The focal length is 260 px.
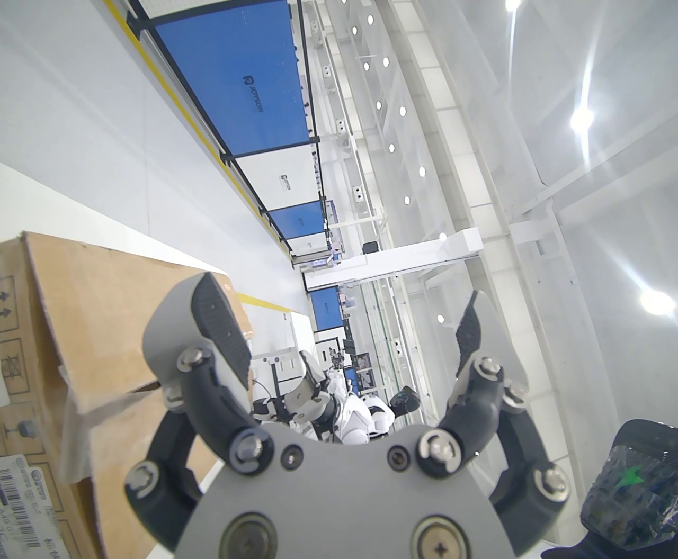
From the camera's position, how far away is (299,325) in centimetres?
196.0

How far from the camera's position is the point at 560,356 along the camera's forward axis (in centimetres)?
461.3

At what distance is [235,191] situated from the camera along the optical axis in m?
3.060

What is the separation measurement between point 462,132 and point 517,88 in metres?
1.317

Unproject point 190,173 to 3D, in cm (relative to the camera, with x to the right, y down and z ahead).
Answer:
(-129.1, -86.7, 202.6)

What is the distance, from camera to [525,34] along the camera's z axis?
12.115 ft

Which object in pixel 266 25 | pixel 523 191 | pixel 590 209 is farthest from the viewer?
pixel 523 191

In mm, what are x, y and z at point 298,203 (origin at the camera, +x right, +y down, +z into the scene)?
(-787, -1234, 4110)

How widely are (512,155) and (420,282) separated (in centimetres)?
392.8

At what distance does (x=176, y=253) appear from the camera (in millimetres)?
556

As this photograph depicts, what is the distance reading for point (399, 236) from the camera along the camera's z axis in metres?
7.561

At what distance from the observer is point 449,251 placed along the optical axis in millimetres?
5659

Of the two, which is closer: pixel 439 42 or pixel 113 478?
pixel 113 478

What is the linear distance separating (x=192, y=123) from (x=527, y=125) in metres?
5.128

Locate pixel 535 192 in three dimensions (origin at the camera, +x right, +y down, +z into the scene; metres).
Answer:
(3.389, -1.549, 4.415)

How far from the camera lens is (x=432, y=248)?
5.785 m

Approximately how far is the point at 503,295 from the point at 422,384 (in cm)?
348.1

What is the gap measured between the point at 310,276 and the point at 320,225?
5.574 ft

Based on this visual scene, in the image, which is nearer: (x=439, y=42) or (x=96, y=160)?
(x=96, y=160)

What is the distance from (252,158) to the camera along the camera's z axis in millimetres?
2940

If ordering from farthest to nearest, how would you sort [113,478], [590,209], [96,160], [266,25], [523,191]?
[523,191] → [590,209] → [266,25] → [96,160] → [113,478]

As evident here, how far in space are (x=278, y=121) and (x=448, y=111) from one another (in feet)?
15.191

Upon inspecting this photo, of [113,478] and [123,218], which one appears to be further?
[123,218]
